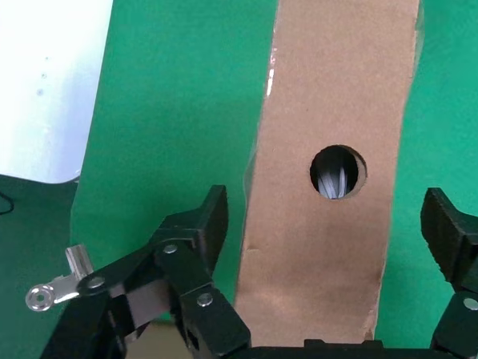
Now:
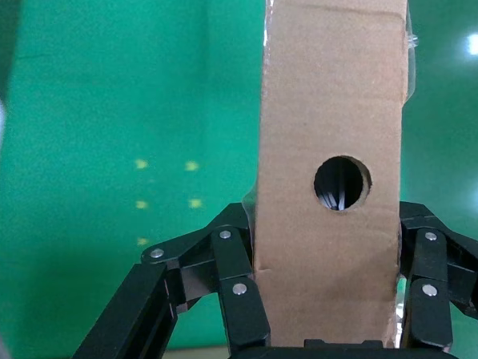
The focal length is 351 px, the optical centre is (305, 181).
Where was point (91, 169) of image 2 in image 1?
[203, 95]
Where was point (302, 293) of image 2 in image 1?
moved
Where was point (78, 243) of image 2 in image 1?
[181, 188]
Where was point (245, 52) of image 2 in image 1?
out of view
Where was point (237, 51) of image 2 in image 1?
out of view
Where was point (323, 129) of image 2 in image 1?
moved
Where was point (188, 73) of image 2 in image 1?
out of view
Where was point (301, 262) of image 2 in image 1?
moved
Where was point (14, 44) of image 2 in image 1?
out of view
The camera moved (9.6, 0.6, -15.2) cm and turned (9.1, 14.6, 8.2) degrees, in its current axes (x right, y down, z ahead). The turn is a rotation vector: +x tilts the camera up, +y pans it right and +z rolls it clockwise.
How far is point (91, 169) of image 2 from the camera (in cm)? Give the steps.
Match in image 1: (203, 95)
Lens distortion: small
Corrected for the turn = (203, 95) rotated by (-9.1, -14.6, -8.2) degrees = (91, 169)
Disparity in x = 91 - 91 = 0 px, too small to triangulate
Depth by eye: about 51.1 cm
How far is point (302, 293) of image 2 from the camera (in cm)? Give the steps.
Match in image 1: it moved, so can't triangulate
Depth by eye: about 12.1 cm
